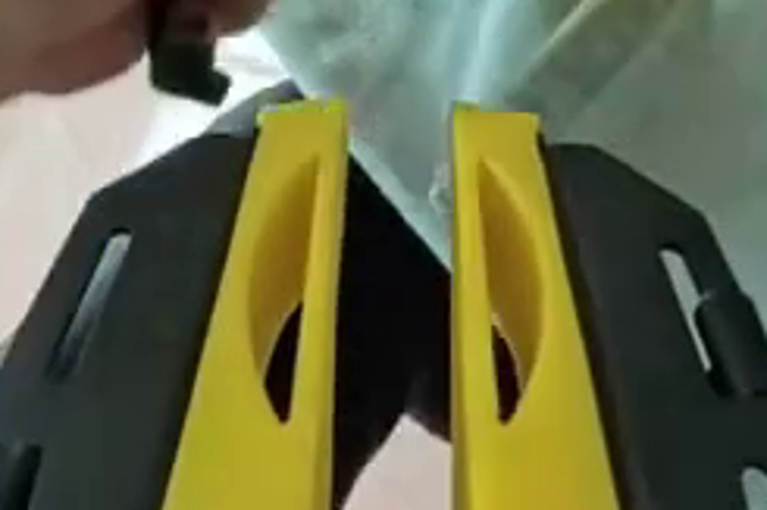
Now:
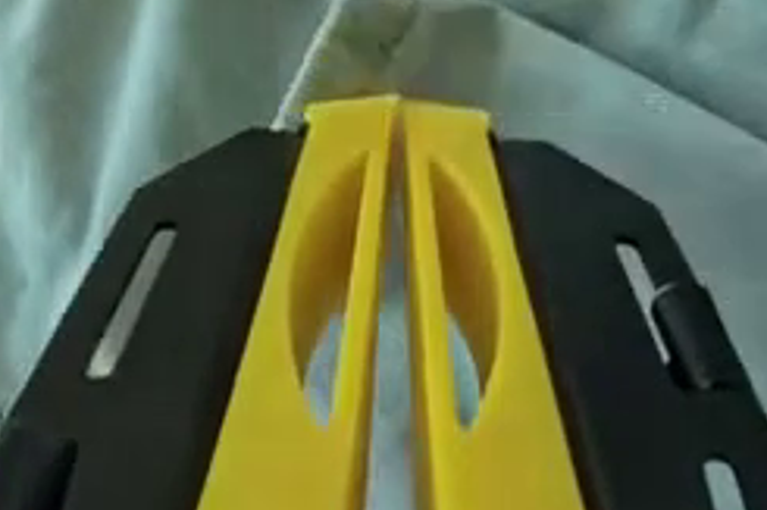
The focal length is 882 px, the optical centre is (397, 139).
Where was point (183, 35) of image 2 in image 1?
out of view
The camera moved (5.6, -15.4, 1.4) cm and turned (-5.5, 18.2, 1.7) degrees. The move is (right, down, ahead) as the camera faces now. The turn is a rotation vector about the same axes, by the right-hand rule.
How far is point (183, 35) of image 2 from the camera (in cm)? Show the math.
Match in image 1: out of view, so can't triangulate
Estimated depth ≈ 29.6 cm
